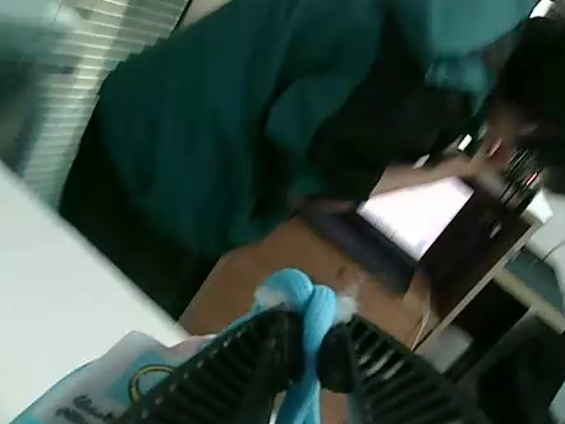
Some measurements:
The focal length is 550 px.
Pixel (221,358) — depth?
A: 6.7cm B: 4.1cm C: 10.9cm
C
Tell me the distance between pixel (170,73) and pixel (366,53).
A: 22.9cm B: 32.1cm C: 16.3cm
B
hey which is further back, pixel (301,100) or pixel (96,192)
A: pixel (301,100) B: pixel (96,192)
B
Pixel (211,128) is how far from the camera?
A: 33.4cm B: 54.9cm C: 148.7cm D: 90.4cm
D
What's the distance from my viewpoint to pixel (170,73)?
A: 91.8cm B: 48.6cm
A
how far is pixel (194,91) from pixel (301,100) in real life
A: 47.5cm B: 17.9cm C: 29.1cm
B
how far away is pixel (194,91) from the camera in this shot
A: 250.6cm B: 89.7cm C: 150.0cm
B
